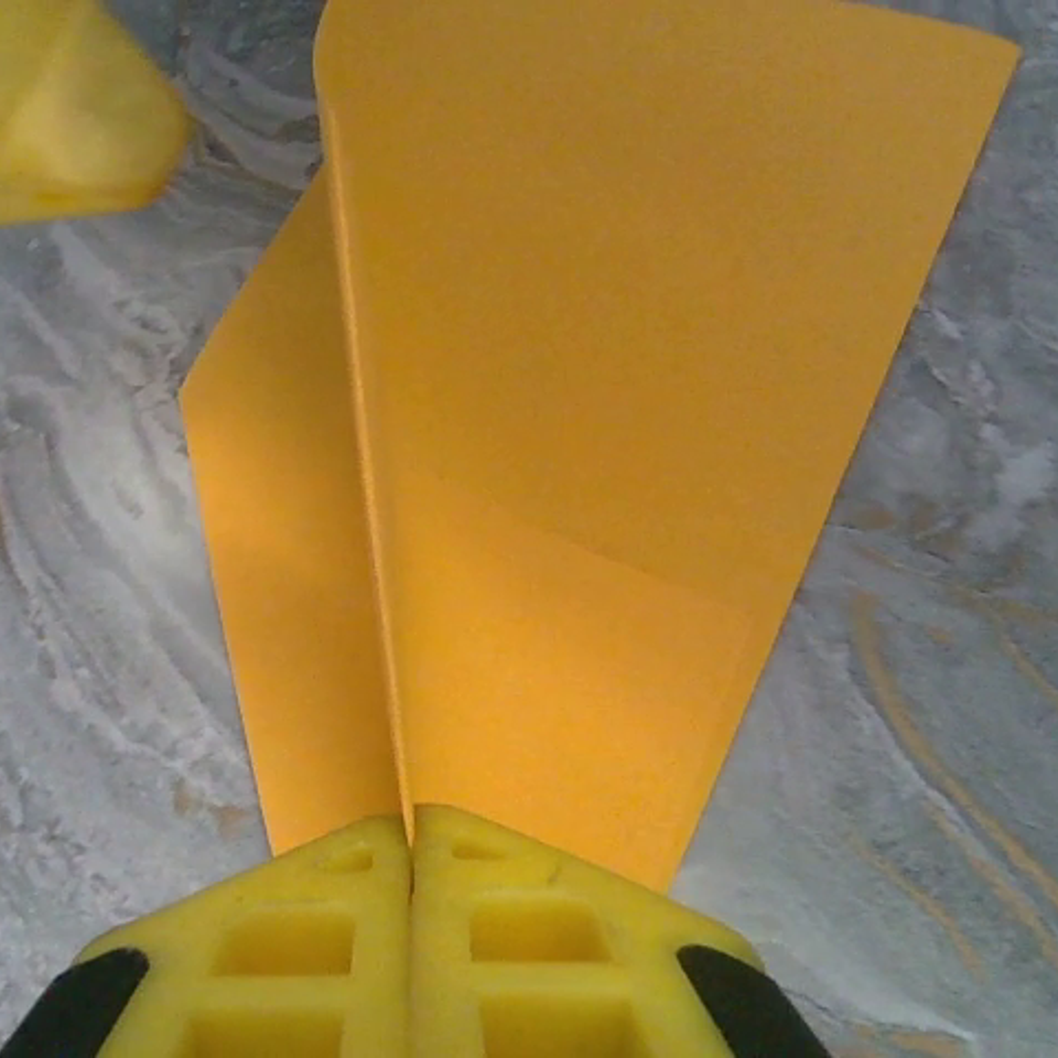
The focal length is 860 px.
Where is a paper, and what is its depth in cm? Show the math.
Pixel: (635, 232)
Edges: (242, 295), (824, 513)
Span in pixels = sqrt((824 - 242)^2 + (513 - 295)^2) = 621 px
Actual span ≈ 9.8 cm
Depth = focal length * actual span / span in pixels = 860 * 9.8 / 621 = 13.6 cm
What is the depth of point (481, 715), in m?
0.114
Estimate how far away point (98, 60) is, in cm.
10.9
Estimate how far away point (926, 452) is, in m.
0.114
